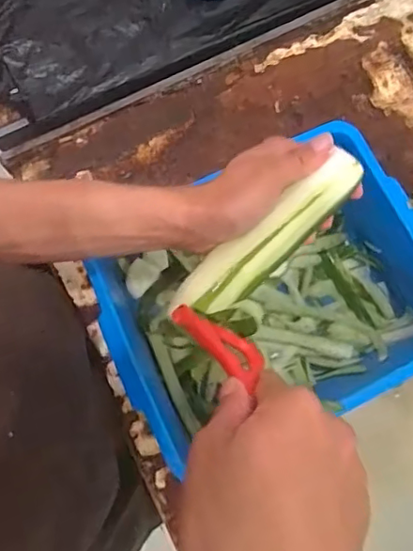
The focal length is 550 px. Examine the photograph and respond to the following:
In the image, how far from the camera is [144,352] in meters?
0.571

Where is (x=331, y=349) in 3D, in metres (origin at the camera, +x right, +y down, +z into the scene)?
(0.127, 0.072, 0.589)

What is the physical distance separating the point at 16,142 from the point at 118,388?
303 millimetres

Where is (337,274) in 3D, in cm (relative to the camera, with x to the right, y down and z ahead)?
(14.0, -0.4, 60.8)

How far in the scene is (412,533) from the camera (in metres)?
0.593

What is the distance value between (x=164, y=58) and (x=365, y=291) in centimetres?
35.4

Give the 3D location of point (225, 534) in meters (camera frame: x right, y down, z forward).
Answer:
(0.007, 0.100, 0.237)

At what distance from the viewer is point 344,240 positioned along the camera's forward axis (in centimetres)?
60.3

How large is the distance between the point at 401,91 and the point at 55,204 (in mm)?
470

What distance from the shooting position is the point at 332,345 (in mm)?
590

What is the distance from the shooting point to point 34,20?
63.4 centimetres

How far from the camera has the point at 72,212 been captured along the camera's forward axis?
1.250ft

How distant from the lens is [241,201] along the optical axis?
1.207ft

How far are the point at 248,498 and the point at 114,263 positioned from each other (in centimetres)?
38.0

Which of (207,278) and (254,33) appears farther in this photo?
(254,33)

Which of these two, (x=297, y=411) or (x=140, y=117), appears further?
(x=140, y=117)

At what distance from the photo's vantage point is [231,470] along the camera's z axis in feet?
0.826

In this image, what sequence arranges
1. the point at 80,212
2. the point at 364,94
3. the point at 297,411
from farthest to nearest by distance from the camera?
the point at 364,94, the point at 80,212, the point at 297,411

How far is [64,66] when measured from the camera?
0.625 meters

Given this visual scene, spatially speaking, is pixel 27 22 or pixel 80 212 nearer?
pixel 80 212

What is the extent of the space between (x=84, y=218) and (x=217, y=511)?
0.703 feet

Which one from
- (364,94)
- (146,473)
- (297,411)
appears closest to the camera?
(297,411)

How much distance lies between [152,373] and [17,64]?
391 mm
